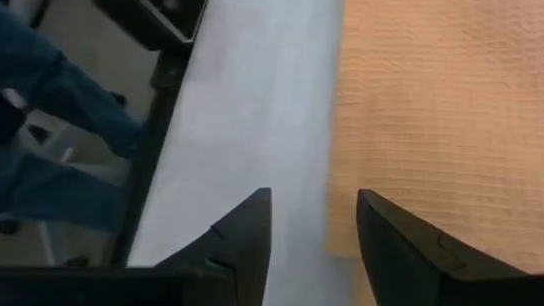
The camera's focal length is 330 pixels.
### What is the distance between the camera and pixel (128,74)? Round it.
Roughly 134 centimeters.

### camera to pixel (322,283) distance pls
Round it.
Roughly 12 centimeters.

### Which is further off, pixel (263,26) or pixel (371,197)?
Pixel (263,26).

### Quick one: depth of pixel (153,43)? Round it.
Roughly 16 centimeters.

### what is distance of pixel (176,146) to the camera
Round it.
Roughly 16 centimeters.

